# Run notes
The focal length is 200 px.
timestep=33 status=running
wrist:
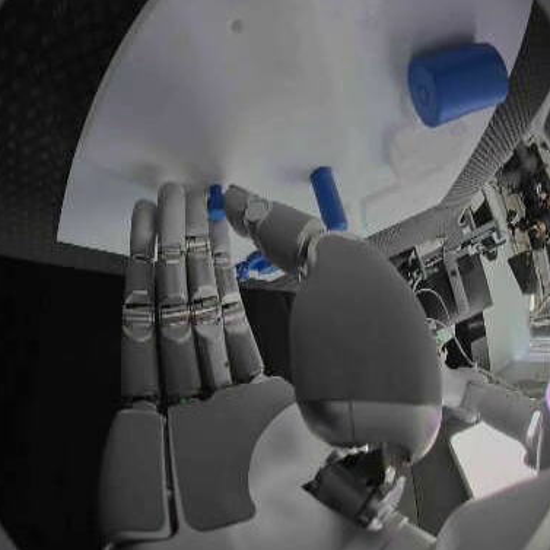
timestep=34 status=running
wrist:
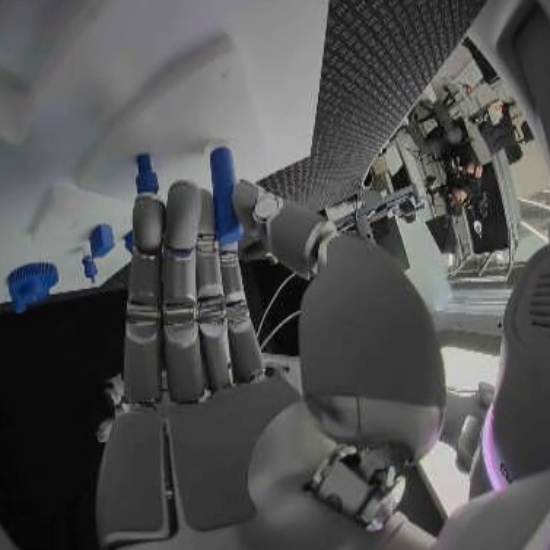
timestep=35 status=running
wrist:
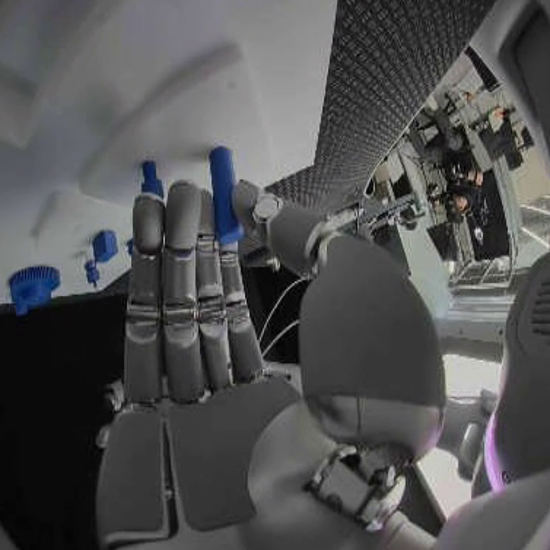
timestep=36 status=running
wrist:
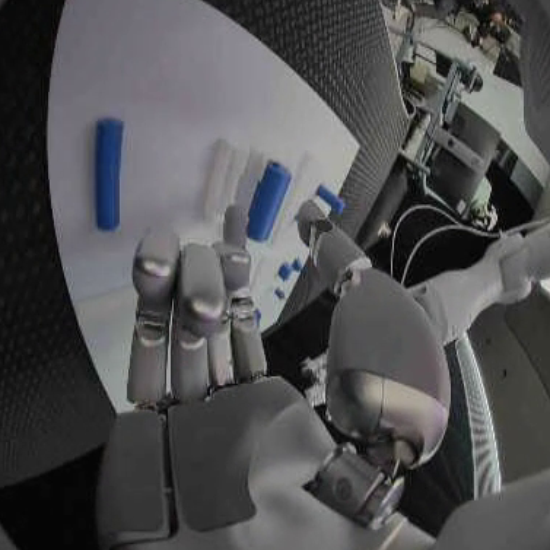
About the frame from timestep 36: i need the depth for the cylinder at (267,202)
Around 16.3 centimetres.
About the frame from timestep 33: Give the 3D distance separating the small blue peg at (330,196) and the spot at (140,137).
The distance is about 11.7 centimetres.
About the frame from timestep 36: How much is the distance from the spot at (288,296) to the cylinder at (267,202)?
It comes to 31.8 centimetres.
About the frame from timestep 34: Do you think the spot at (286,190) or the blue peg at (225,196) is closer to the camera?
The blue peg at (225,196) is nearer the lens.
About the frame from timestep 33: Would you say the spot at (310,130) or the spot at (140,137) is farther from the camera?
The spot at (310,130), I'd say.
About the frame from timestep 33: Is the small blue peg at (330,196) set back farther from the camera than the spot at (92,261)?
no
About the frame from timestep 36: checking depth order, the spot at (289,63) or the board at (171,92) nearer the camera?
The board at (171,92) is nearer.
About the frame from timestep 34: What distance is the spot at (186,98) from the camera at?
I'd say 7.6 centimetres.
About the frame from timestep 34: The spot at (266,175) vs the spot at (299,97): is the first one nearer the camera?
no
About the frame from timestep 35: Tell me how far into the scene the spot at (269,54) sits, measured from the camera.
I'd estimate 7.2 centimetres.
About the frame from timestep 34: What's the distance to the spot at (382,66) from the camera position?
It's about 10.7 centimetres away.
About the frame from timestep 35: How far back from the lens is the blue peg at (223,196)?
Around 11.4 centimetres.
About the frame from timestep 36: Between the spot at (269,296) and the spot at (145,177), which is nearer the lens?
The spot at (145,177) is in front.
